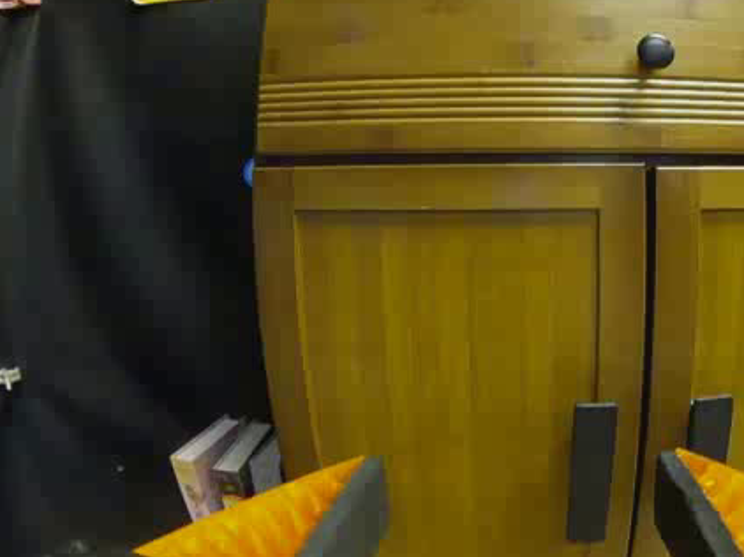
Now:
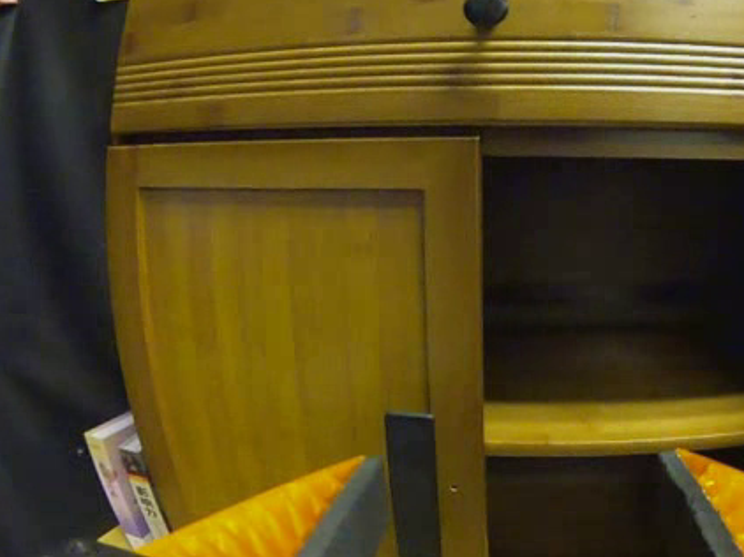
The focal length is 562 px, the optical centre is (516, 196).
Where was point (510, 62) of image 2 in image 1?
[669, 98]
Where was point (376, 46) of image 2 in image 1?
[550, 79]
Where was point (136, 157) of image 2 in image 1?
[291, 179]
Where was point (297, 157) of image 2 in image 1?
[477, 181]
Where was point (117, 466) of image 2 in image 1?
[206, 487]
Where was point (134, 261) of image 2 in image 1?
[289, 284]
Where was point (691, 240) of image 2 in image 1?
hidden
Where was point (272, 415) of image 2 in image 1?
[439, 422]
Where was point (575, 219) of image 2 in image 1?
hidden
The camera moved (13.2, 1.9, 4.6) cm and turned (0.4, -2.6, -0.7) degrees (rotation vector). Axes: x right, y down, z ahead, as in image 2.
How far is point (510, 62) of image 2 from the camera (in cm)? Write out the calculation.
Match in image 1: (669, 98)
Lens distortion: too large to triangulate
Depth by eye ≈ 33.7 cm
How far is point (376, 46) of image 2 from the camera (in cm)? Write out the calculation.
Match in image 1: (550, 79)
Lens distortion: too large to triangulate
Depth by eye ≈ 34.0 cm
